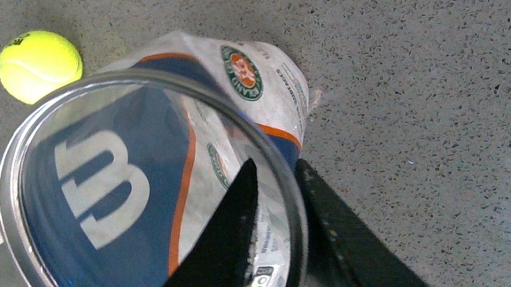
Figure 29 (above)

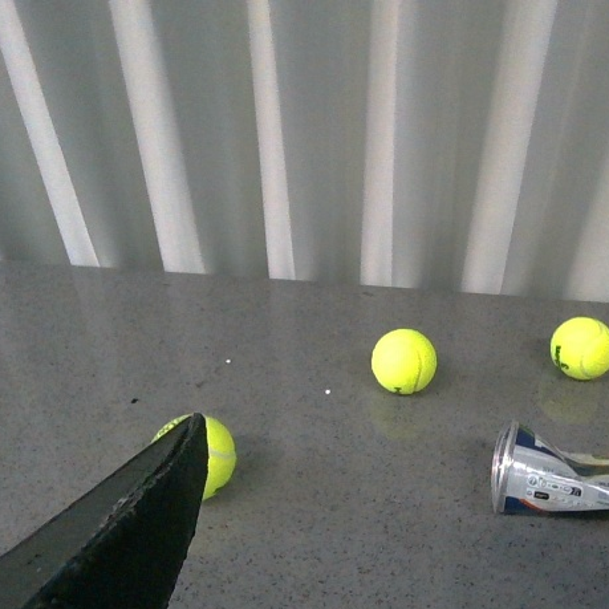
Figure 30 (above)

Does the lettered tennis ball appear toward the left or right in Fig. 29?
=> Left.
